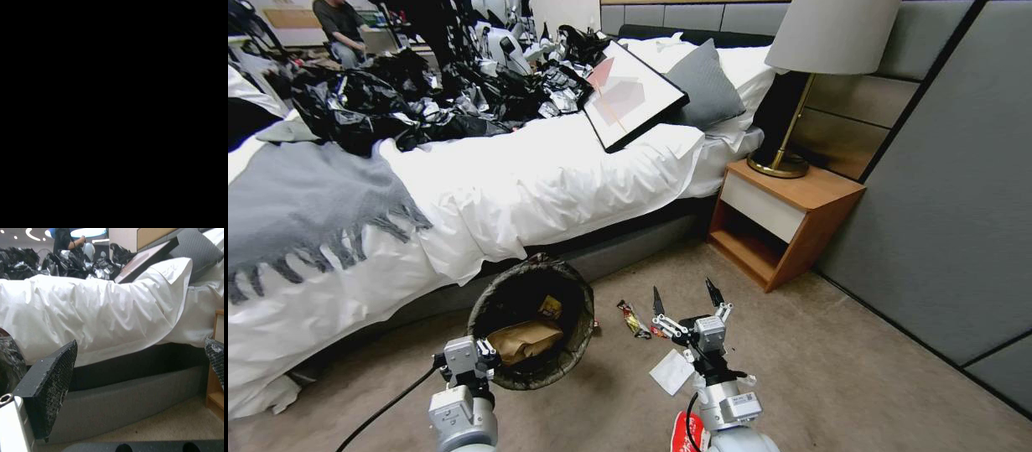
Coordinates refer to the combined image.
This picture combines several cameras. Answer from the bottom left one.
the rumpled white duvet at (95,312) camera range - 60.2 centimetres
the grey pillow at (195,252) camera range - 72.2 centimetres
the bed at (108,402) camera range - 77.4 centimetres
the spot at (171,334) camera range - 68.9 centimetres
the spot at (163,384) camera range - 84.4 centimetres
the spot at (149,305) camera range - 62.0 centimetres
